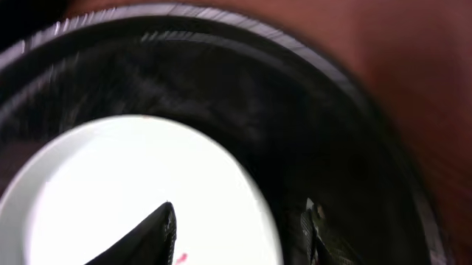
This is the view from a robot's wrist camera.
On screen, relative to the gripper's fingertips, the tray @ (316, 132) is higher.
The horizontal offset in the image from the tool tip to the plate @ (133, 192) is 3 inches to the left.
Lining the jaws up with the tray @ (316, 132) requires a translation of 2 inches to the right and 0 inches up.
